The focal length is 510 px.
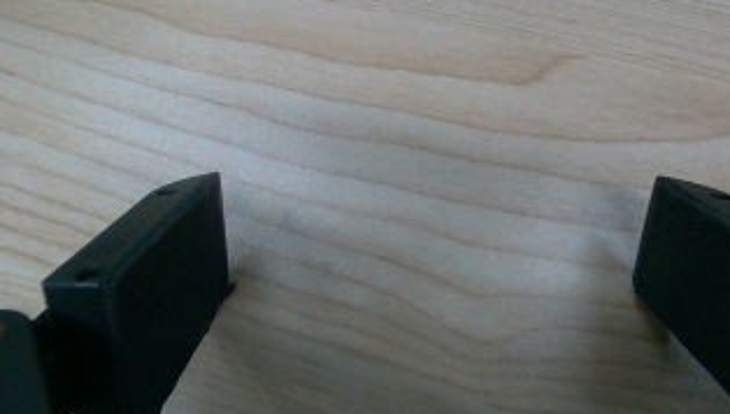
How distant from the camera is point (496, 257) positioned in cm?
10.3

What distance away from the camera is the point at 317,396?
93 mm

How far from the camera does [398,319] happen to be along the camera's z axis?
0.099 meters

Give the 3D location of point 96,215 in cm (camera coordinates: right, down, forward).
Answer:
(-5.7, 0.2, 11.0)

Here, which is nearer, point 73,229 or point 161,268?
point 161,268

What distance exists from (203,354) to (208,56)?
0.240ft

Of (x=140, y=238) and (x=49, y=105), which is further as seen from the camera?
(x=49, y=105)

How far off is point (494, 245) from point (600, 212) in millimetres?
25

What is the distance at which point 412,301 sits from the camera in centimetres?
10.0

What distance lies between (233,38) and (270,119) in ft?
0.092

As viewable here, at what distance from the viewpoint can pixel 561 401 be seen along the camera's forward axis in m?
0.092

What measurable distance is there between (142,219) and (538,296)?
0.073 metres

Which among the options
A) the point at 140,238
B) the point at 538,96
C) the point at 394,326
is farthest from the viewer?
the point at 538,96

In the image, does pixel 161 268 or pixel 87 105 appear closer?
pixel 161 268

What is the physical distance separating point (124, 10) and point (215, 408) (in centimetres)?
10.5

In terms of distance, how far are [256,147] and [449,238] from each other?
0.157 ft

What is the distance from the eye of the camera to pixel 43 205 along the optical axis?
0.111 m

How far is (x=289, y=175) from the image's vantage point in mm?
112

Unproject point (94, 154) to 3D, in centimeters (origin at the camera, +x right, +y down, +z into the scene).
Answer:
(-6.2, -1.2, 11.6)

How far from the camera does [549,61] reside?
0.123 m

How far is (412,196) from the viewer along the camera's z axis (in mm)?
109

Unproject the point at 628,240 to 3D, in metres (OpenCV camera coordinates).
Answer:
(0.055, 0.007, 0.103)

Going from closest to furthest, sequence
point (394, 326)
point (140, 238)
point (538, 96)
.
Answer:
point (140, 238) < point (394, 326) < point (538, 96)
